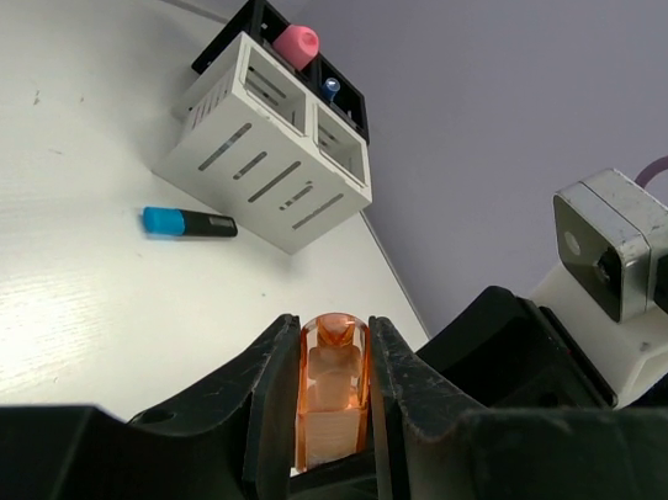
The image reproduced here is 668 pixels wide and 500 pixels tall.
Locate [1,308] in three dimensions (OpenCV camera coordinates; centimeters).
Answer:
(-21.7, 3.8, 32.0)

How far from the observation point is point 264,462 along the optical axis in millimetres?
86

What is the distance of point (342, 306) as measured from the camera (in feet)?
2.03

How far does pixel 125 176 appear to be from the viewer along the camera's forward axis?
1.492 ft

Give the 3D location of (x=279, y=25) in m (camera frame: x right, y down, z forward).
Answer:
(-0.064, -0.262, 0.576)

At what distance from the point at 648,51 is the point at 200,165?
1.874ft

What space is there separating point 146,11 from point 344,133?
0.964ft

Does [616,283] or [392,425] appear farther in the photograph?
[616,283]

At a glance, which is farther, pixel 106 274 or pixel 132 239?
pixel 132 239

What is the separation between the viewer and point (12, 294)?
1.079 feet

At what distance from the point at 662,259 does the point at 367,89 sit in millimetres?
730

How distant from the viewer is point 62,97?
44.6 cm

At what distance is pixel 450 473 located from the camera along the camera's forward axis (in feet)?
0.14

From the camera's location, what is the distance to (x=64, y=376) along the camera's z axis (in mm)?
327

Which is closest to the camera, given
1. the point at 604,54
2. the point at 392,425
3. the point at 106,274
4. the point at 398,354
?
the point at 392,425

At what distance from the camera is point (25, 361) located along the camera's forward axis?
314 millimetres

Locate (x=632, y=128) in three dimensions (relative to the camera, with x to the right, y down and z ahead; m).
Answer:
(0.394, -0.160, 0.623)

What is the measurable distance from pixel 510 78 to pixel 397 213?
26.9cm

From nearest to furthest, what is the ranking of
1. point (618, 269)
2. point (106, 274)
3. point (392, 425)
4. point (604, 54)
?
point (392, 425) < point (618, 269) < point (106, 274) < point (604, 54)

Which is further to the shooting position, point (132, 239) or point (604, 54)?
point (604, 54)

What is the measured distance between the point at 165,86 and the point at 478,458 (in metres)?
0.60

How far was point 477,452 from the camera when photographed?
0.109 ft

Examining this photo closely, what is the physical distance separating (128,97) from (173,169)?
9.9 cm
